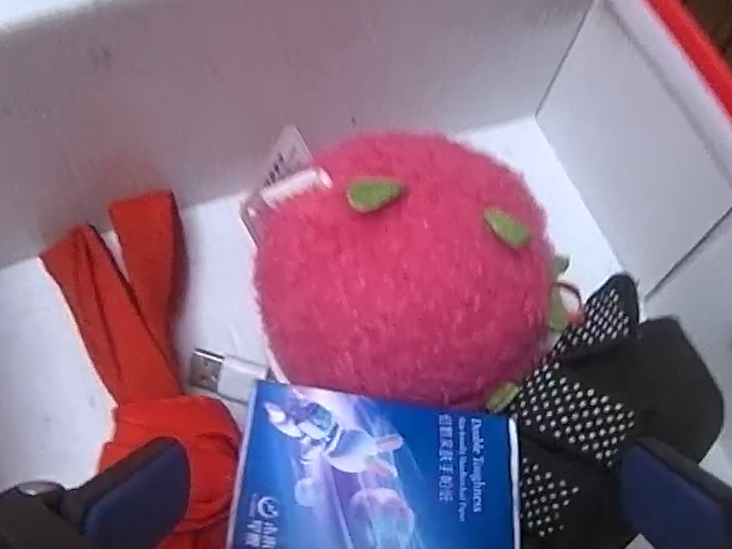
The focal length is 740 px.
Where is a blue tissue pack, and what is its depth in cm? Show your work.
Location: (373, 493)
Endpoints: (236, 478), (520, 513)
Size in pixels = sqrt((520 - 236)**2 + (513 - 478)**2) = 286 px
Physical size ~ 7.4 cm
Distance from the camera = focal length * physical size / size in pixels = 740 * 7.4 / 286 = 19.1 cm
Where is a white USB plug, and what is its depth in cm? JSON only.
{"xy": [221, 369], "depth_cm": 24.6}
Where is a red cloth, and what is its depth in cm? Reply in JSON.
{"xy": [141, 334], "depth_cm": 22.1}
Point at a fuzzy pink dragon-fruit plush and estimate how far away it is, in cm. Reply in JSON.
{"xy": [398, 265], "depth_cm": 19.9}
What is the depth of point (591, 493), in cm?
19.4
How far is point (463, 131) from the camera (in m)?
0.318
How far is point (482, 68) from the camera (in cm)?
28.8
